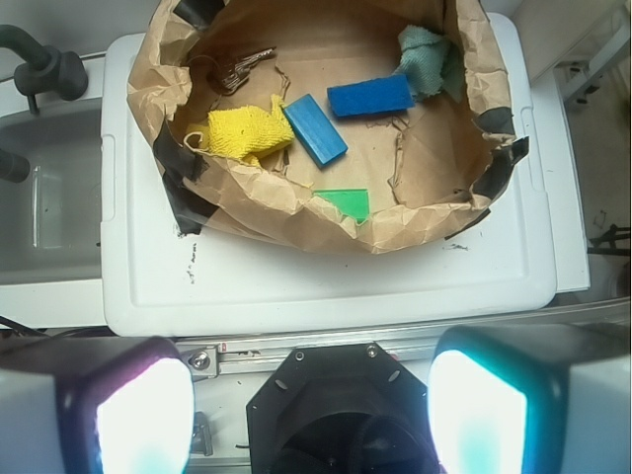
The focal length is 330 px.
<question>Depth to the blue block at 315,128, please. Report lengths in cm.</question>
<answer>That's 29.7 centimeters.</answer>
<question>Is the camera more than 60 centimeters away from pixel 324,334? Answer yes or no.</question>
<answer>no</answer>
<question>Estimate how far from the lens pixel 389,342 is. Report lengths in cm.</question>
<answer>Close to 30.0 centimeters.</answer>
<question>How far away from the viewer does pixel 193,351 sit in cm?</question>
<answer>About 30.0 centimeters from the camera.</answer>
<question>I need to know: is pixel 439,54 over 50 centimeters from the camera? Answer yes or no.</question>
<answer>no</answer>
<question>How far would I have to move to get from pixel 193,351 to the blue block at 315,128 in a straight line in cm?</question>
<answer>It's about 23.5 centimeters.</answer>
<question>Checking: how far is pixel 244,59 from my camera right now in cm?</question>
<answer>It's 32.0 centimeters away.</answer>
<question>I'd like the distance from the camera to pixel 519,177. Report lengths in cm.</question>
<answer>31.0 centimeters or so.</answer>
